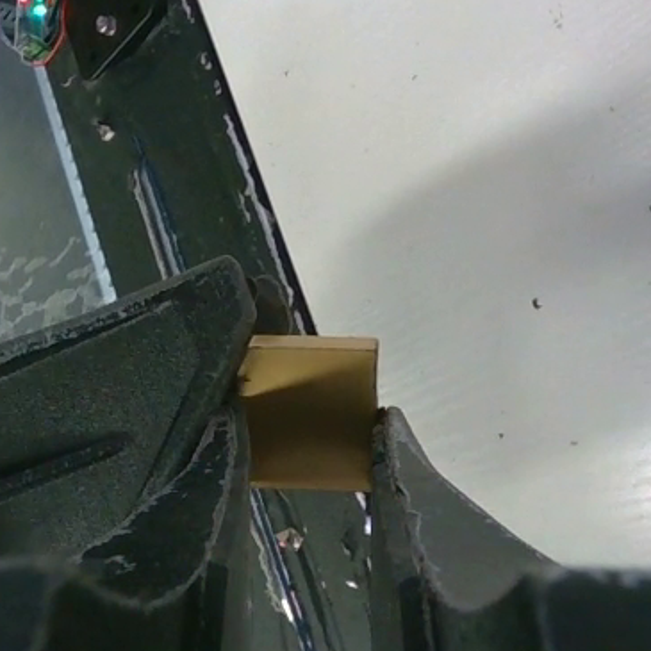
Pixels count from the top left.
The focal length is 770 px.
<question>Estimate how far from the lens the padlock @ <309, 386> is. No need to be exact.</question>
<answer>Roughly 14 centimetres.</answer>
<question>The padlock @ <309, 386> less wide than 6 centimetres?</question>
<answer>Yes.</answer>
